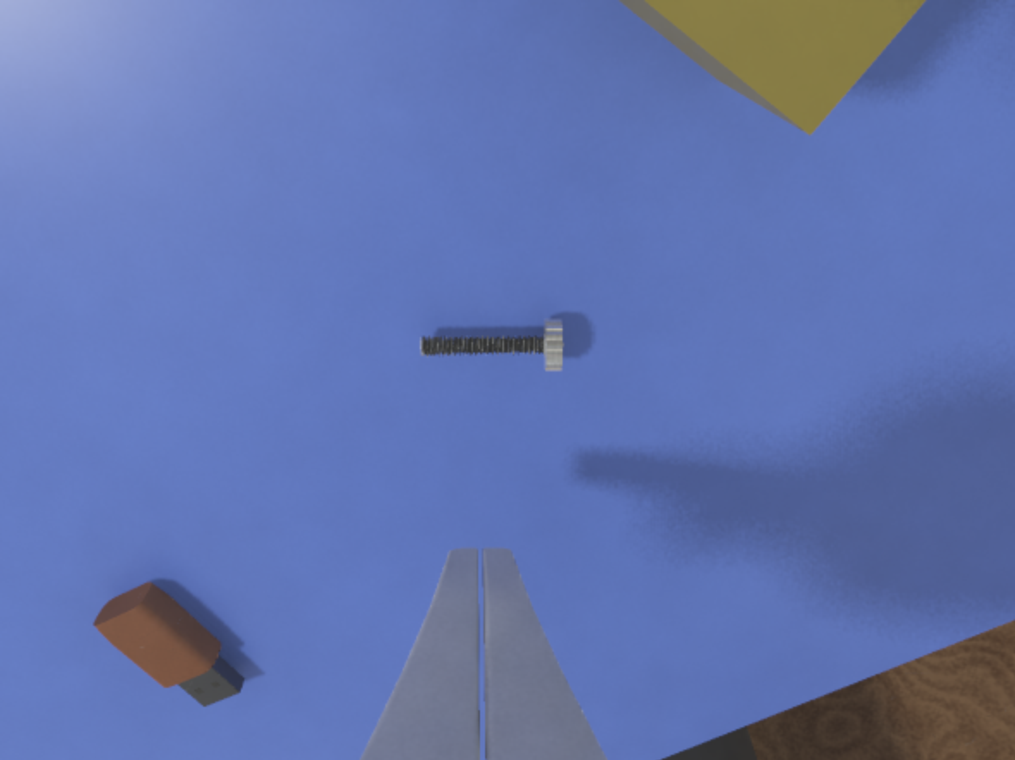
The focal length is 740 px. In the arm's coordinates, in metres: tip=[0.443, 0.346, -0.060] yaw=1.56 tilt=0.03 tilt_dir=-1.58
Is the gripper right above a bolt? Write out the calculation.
Bolt: pixel (503, 344)
Going straight down, the gripper lands at: (483, 451)
Error right in the picture ≈ 0.004 m
Error up in the picture ≈ 0.027 m
Picture right, in the arm's axes = (cos(yaw), sin(yaw)) = (cos(1.56), sin(1.56)) = (0.011, 1.000)
Picture up, in the arm's axes = (-sin(yaw), cos(yaw)) = (-1.000, 0.011)
Move = error right × picture right + error up × picture up = 0.004 × (0.011, 1.000) + 0.027 × (-1.000, 0.011) = (-0.027, 0.004) m
Target = tip + move = (0.443, 0.346) + (-0.027, 0.004) = (0.416, 0.350) m
Distance to move = √((-0.027)² + 0.004²) = 0.027 m
Lined up (within 0.02 m)? 0.027 ≥ 0.02, so no
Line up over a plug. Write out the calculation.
Plug: pixel (167, 643)
Going straight down, the gripper lands at: (483, 451)
Error right in the picture ≈ -0.074 m
Error up in the picture ≈ -0.049 m
Picture right, in the arm's axes = (cos(yaw), sin(yaw)) = (cos(1.56), sin(1.56)) = (0.011, 1.000)
Picture up, in the arm's axes = (-sin(yaw), cos(yaw)) = (-1.000, 0.011)
Move = error right × picture right + error up × picture up = -0.074 × (0.011, 1.000) + (-0.049) × (-1.000, 0.011) = (0.048, -0.075) m
Target = tip + move = (0.443, 0.346) + (0.048, -0.075) = (0.491, 0.271) m
Distance to move = √(0.048² + (-0.075)²) = 0.089 m
Lined up before the move (within 0.02 m)? 0.089 ≥ 0.02, so no
